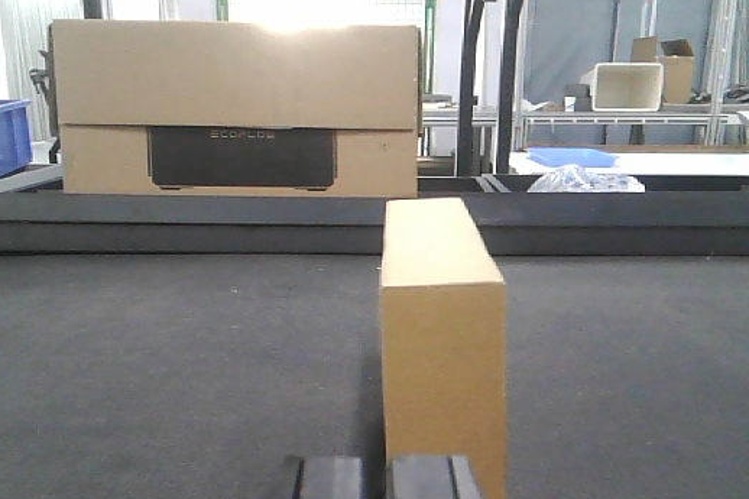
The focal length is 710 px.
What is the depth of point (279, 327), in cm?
68.9
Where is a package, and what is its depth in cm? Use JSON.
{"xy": [444, 366], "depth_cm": 30.8}
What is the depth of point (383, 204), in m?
0.936
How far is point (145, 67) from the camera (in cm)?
92.0
